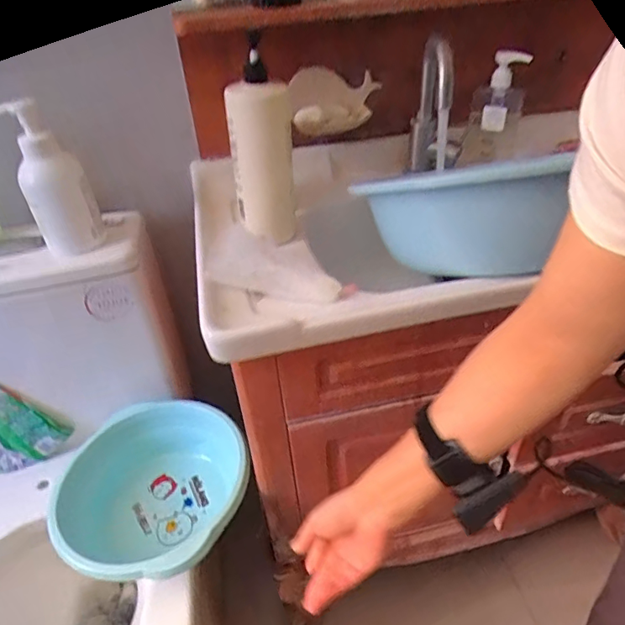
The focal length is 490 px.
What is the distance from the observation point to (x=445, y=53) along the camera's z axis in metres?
0.676

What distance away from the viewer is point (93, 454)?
0.822 metres

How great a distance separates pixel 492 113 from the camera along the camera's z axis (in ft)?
2.808

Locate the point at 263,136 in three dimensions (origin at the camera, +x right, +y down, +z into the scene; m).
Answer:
(-0.065, -0.232, 0.649)

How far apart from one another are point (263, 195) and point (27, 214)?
1.558 ft

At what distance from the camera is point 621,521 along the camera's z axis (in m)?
1.039

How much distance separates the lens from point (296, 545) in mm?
534

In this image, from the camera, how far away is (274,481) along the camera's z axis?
71.0 cm

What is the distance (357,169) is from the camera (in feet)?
2.951

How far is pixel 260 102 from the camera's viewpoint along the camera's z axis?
1.959ft

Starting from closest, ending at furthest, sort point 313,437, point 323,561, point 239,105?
1. point 323,561
2. point 239,105
3. point 313,437

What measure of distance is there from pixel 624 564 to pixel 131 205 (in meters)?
1.257

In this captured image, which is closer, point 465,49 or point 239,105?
point 239,105

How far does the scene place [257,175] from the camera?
690mm

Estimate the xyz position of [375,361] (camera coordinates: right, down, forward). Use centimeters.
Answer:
(7.7, 6.0, 60.7)

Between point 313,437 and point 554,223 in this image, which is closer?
point 554,223

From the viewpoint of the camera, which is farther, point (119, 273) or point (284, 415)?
point (119, 273)

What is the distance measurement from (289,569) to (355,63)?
2.928 ft

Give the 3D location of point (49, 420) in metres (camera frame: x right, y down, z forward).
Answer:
(-0.463, 0.190, 0.866)

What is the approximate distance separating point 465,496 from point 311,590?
200mm

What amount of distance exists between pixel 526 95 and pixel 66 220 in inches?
31.94

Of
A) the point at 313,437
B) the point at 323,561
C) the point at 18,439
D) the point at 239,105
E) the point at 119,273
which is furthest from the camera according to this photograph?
the point at 18,439

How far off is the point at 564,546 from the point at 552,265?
932mm
